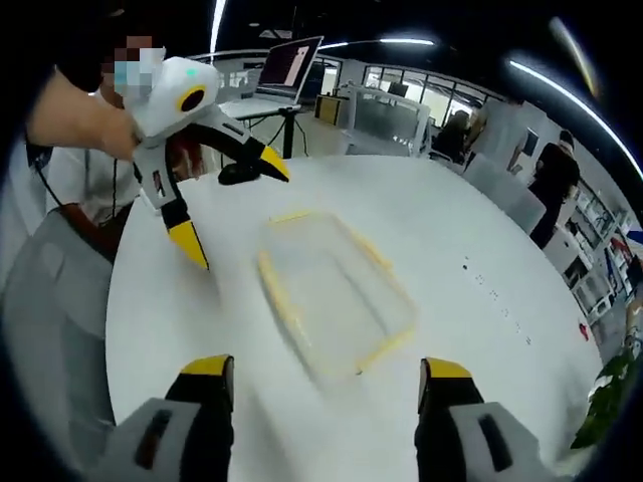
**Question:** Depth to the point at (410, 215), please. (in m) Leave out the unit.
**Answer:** 0.411

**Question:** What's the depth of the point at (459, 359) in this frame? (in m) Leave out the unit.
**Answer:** 0.204

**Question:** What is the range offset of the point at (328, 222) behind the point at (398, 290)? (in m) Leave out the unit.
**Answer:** 0.084

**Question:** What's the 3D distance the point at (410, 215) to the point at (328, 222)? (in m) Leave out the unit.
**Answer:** 0.184

